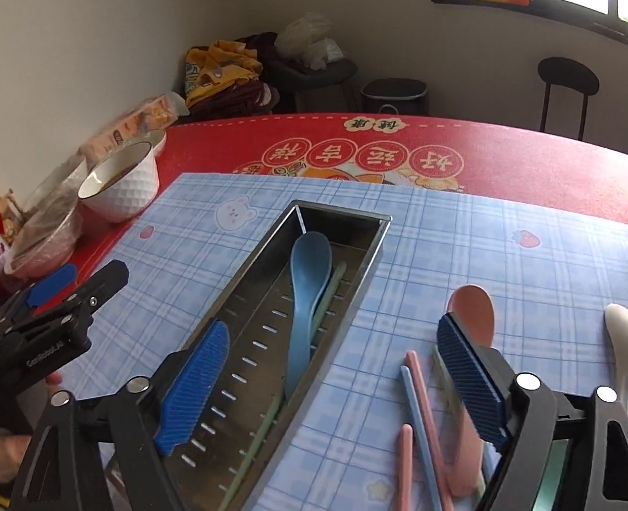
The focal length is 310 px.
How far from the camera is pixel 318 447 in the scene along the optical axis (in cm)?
17.2

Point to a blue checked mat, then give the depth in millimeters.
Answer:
(509,251), 241 millimeters

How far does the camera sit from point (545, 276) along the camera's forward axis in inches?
8.37

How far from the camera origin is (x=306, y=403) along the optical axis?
174mm

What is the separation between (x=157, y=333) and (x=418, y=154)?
0.37 meters

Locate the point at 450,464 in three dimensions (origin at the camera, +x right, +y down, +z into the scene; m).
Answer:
(0.081, 0.129, 0.142)

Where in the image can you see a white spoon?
(623, 340)

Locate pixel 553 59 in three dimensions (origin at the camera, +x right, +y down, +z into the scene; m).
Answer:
(0.805, -0.659, 0.632)

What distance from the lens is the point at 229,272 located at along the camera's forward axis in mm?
295

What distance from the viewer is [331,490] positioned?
0.15m

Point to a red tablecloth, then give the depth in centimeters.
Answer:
(524,146), 34.6 centimeters

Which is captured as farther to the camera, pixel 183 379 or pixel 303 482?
pixel 303 482

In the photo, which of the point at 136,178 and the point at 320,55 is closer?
the point at 136,178

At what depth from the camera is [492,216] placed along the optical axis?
273 mm

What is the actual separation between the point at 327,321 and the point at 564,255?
232mm

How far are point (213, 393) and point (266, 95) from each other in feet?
2.66

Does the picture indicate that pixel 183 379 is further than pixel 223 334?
No

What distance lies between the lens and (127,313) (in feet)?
0.93

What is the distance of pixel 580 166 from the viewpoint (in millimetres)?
295

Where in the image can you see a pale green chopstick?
(245, 463)

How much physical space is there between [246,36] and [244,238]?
1145mm

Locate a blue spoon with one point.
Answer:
(303,310)

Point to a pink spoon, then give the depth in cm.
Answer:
(472, 310), 19.5 cm
